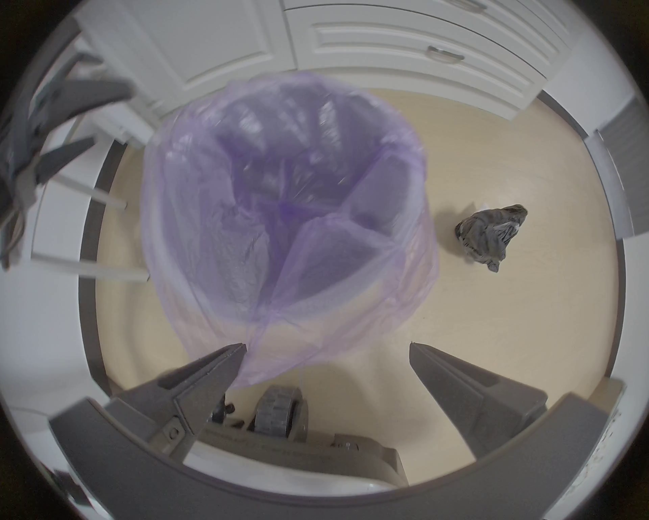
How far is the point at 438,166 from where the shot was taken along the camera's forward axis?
0.347 metres

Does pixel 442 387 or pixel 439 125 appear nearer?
pixel 442 387

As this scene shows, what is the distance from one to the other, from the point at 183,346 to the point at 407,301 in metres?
0.543

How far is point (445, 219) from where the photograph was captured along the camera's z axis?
0.331 meters

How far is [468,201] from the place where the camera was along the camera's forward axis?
1.086 ft

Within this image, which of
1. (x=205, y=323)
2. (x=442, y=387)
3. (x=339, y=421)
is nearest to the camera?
(x=442, y=387)

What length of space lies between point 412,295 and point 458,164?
1.160ft

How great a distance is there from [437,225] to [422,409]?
40.9cm

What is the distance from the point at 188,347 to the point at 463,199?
2.491ft

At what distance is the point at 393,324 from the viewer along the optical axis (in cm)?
31.5

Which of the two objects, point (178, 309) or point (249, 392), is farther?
point (178, 309)

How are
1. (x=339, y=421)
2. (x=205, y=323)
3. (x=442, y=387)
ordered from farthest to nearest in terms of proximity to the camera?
(x=205, y=323)
(x=339, y=421)
(x=442, y=387)

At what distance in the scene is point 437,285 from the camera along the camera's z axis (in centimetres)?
31.7

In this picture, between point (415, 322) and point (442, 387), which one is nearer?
point (442, 387)

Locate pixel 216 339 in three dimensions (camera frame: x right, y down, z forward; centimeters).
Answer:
(-24.3, 17.8, 33.7)

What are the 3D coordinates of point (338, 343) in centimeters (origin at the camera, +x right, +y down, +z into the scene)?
(2.8, 15.9, 32.0)

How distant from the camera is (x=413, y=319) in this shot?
0.313m

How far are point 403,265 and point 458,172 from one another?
287mm

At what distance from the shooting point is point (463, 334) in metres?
0.298

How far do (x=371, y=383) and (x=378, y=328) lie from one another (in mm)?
118

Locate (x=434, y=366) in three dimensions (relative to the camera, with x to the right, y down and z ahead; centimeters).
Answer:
(5.2, 5.0, 6.6)

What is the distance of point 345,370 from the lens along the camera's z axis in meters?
0.311

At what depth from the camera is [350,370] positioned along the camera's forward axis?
311 mm
